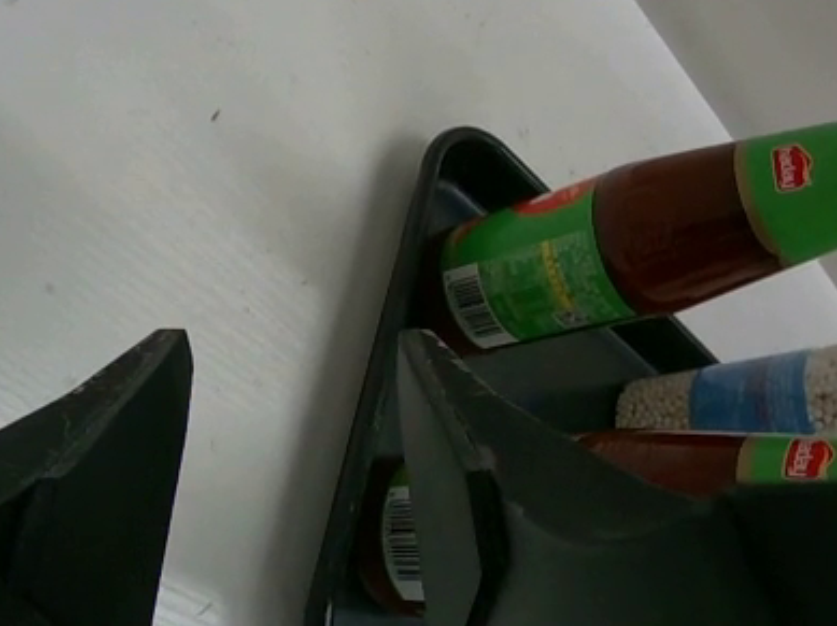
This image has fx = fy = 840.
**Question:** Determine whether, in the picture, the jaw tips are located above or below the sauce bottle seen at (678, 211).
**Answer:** below

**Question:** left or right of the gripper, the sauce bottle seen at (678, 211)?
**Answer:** right

